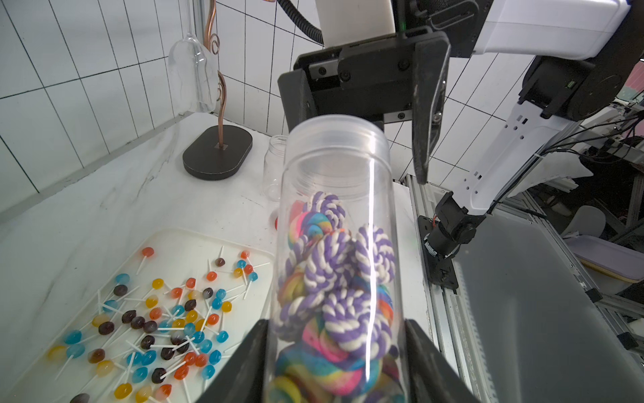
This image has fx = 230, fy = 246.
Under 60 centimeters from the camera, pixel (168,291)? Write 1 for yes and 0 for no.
1
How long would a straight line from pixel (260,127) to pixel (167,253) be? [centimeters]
52.7 centimeters
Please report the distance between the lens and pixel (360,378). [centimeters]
6.0 centimeters
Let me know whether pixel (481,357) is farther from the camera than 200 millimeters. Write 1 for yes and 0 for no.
1
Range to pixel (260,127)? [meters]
0.782 meters
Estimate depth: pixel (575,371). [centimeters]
44.3 centimeters
